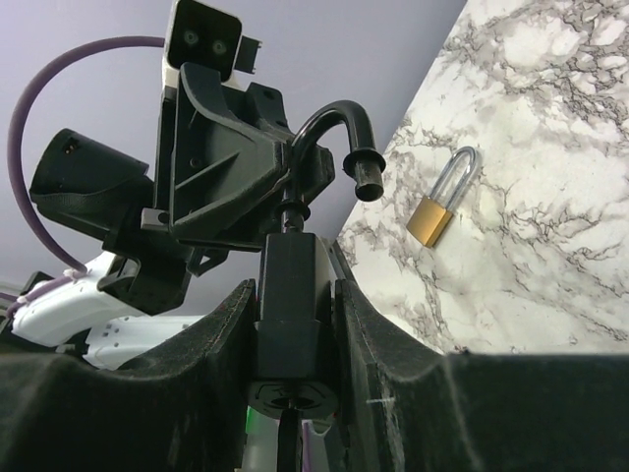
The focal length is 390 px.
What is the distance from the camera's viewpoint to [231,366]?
9.6 cm

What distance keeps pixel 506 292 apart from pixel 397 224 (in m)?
0.214

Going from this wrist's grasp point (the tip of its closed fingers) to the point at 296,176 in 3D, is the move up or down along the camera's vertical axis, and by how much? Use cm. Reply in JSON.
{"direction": "up", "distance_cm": 4.3}

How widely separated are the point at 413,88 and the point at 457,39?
11.8 centimetres

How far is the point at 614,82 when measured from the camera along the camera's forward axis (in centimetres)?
29.2

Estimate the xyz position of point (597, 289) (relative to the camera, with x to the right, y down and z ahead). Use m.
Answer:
(0.185, 0.034, 0.252)

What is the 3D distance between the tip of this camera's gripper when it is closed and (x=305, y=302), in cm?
3.8

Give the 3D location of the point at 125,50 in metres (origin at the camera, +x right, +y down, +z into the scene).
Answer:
(-0.281, -0.274, 0.556)

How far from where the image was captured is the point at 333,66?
0.614m

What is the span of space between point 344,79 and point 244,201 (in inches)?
20.92

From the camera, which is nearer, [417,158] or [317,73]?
[417,158]

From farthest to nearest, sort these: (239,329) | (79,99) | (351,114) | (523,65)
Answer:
(79,99), (523,65), (351,114), (239,329)

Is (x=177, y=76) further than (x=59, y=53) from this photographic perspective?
No

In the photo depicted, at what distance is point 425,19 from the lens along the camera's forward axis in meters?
0.603

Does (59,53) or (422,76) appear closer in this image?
(59,53)

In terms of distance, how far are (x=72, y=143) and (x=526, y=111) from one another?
1.263 feet

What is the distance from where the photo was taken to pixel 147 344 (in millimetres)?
456

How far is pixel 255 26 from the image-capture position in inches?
22.52

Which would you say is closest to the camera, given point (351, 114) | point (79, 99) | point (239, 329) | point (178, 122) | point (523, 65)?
point (239, 329)

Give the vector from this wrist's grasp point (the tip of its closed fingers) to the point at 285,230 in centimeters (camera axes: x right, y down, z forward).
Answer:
(-0.5, -2.2, -1.3)

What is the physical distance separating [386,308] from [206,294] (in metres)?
0.422

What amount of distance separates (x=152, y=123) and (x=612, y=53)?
0.580m

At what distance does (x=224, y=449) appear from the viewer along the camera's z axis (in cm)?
9.0

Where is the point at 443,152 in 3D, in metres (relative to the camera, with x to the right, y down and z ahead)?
(0.155, -0.105, 0.472)

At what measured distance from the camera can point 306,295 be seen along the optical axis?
0.370 ft

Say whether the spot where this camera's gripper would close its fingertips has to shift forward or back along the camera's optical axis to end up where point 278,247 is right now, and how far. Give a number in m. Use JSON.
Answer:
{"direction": "back", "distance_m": 0.026}

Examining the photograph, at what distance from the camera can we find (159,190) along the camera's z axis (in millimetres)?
211
